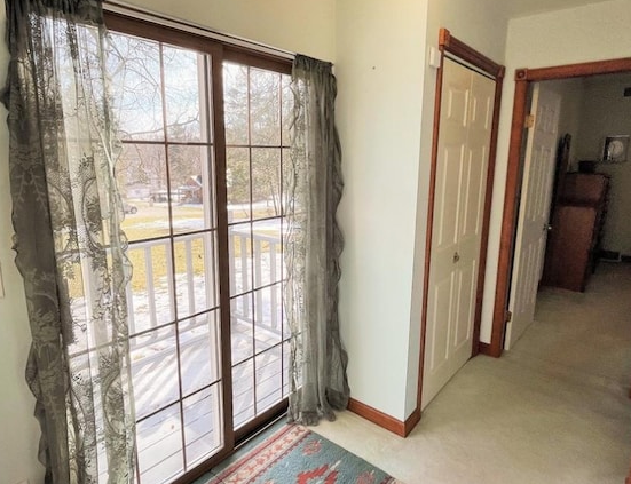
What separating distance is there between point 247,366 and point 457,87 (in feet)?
6.28

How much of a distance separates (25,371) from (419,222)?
1.72 meters

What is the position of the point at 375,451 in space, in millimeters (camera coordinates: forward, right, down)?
(2105, 315, 1111)

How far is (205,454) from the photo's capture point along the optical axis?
1952mm

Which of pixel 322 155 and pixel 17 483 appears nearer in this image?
pixel 17 483

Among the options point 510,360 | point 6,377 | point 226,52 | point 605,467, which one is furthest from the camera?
point 510,360

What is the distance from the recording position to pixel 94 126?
1219 mm

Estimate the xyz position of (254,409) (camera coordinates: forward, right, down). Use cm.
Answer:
(224, -35, 95)

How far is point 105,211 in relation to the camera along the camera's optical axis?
1.28 metres

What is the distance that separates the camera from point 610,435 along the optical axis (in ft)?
7.40

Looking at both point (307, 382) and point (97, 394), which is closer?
point (97, 394)

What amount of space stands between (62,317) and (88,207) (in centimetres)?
36

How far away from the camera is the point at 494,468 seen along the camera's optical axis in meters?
2.02

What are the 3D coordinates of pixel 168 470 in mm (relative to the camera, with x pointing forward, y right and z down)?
(1819, -677, 1056)

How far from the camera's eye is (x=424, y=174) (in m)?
1.97

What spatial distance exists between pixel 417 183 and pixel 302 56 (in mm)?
836

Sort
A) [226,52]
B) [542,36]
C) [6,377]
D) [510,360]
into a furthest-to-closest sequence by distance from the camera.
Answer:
1. [510,360]
2. [542,36]
3. [226,52]
4. [6,377]

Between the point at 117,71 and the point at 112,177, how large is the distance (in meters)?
0.37

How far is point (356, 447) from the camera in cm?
213

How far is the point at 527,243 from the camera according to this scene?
318cm

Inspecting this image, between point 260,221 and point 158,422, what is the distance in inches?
40.9

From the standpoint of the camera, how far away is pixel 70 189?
3.89 feet
